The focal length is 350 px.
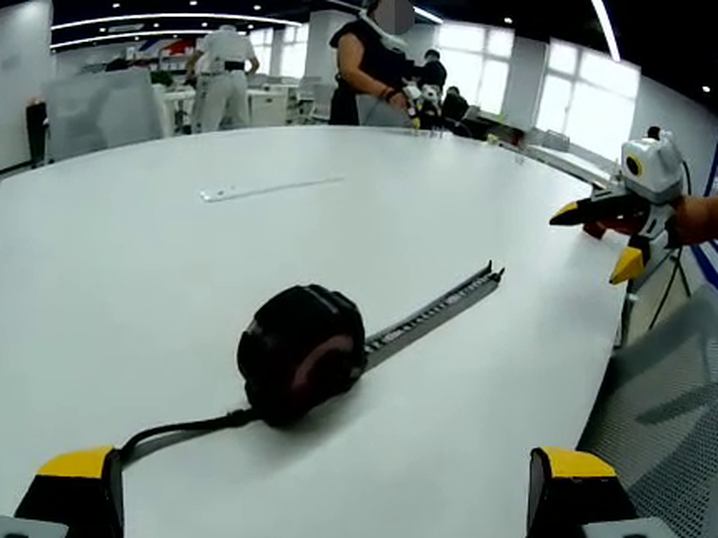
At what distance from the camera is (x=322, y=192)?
630mm

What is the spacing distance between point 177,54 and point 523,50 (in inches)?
247.93

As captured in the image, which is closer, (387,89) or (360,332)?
(360,332)

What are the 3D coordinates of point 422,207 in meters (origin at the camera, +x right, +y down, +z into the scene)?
(0.118, -0.116, 0.644)

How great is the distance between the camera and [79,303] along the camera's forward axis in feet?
0.894

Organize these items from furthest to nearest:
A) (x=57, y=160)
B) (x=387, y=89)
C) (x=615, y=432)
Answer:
1. (x=387, y=89)
2. (x=57, y=160)
3. (x=615, y=432)

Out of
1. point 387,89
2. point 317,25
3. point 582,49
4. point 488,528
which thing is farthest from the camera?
point 317,25

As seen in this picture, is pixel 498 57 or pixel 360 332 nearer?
pixel 360 332

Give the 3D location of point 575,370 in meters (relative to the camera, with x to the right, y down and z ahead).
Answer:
(0.232, 0.103, 0.311)

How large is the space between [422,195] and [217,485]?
2.135 feet

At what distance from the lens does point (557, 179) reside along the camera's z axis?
1.425m

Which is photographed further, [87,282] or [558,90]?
[558,90]

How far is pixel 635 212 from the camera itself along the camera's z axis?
1.096 feet

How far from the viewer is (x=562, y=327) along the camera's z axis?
0.377 metres

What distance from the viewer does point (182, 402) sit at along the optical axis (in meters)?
0.215

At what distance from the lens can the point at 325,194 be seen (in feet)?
2.053

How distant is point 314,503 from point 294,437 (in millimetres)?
50

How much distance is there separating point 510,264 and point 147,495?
0.522 metres

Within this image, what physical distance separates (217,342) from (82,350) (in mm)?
127

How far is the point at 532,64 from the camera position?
4744mm

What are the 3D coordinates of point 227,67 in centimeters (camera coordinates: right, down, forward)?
(-92.3, -147.5, 211.7)

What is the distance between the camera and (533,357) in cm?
32.1

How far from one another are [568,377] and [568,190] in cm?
123.4
